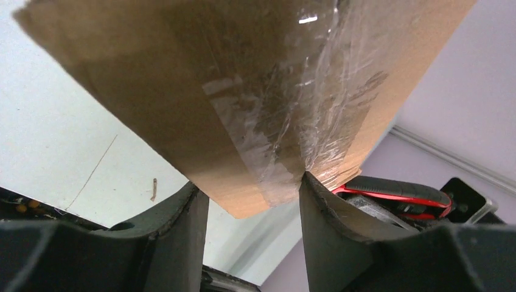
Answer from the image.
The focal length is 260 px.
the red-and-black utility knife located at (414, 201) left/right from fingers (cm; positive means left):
-13
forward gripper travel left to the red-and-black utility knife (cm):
2
